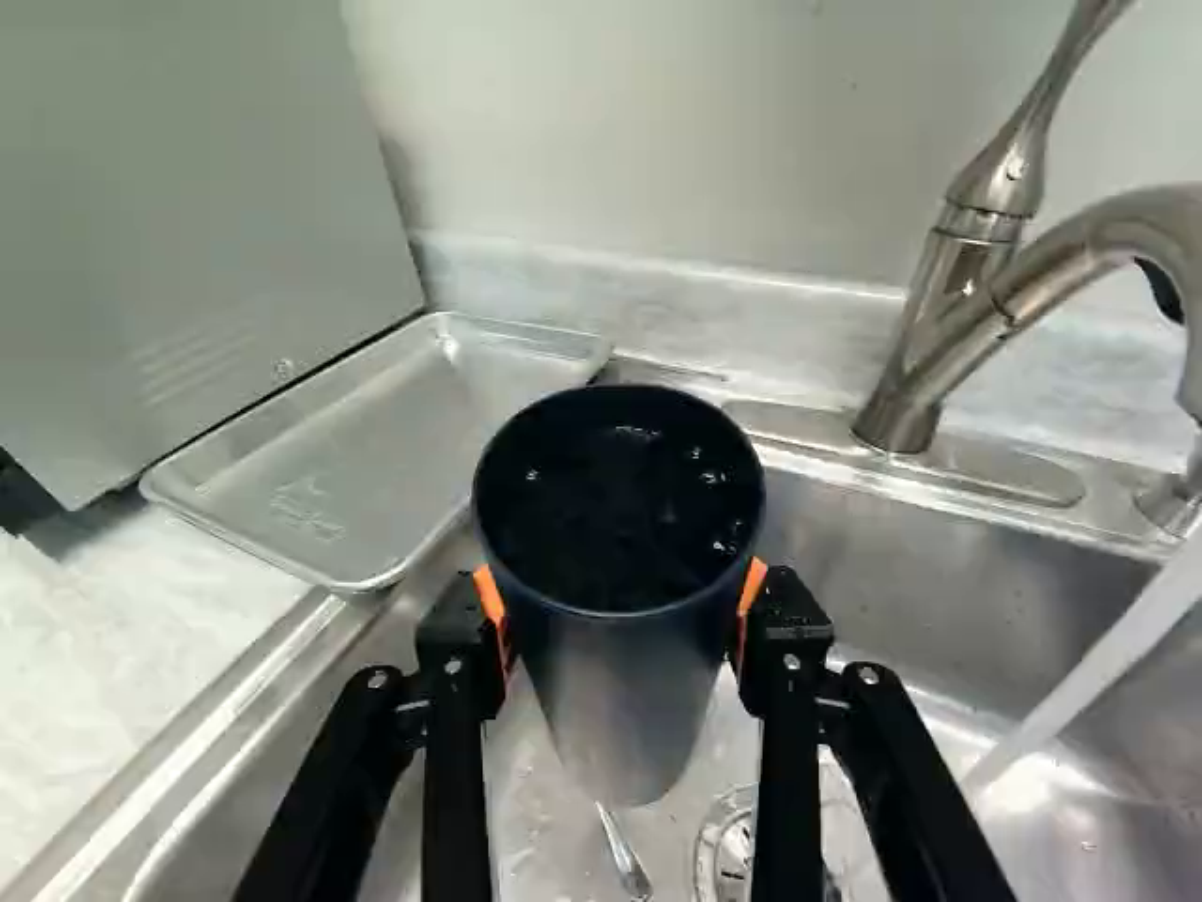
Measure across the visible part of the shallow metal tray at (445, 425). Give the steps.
True size ~ 33.5 cm
Endpoints: (237, 544), (599, 338)
Size in the image = sqrt((599 - 237)**2 + (544 - 338)**2) = 417 px
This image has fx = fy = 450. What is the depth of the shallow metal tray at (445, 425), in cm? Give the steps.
Depth = focal length * true size / size in the image = 450 * 33.5 / 417 = 36.2 cm
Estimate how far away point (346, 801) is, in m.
0.095
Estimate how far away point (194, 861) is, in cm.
18.3
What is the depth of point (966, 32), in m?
0.274
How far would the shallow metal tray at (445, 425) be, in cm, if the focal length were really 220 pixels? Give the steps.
Depth = focal length * true size / size in the image = 220 * 33.5 / 417 = 17.7 cm
